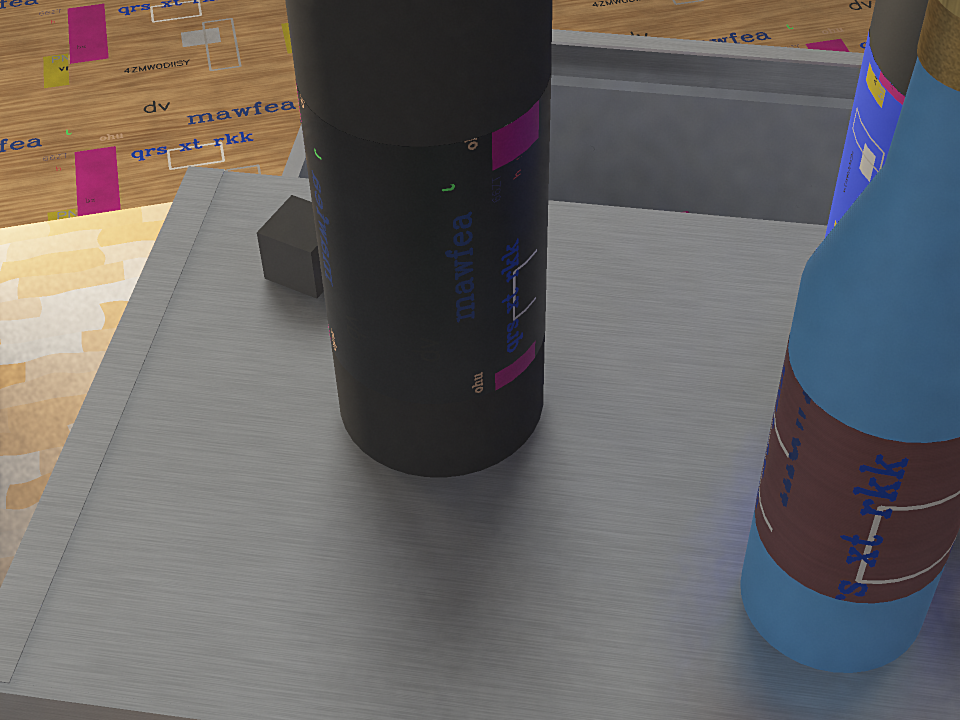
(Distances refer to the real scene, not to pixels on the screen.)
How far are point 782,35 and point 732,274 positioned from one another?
75.02 inches

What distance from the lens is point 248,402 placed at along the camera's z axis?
0.55 m

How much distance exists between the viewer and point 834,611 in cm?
44.1

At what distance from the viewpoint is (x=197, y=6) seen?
2469mm

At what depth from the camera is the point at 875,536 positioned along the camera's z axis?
16.15 inches

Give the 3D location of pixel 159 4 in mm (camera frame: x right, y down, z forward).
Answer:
(-541, -600, 2475)

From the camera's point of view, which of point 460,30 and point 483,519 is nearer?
point 460,30

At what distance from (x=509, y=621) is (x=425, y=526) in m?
0.05

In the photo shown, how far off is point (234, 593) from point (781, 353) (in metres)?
0.22

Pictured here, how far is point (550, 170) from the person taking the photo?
776 mm

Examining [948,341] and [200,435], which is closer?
[948,341]

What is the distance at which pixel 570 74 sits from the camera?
0.74 m

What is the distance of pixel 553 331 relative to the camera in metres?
0.57

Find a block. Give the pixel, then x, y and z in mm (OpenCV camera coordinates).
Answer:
[292, 248], at (-73, -43, 567)

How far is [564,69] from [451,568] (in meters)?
0.33

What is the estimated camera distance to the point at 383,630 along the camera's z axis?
0.48 metres

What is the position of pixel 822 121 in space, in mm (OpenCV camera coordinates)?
(170, -118, 726)
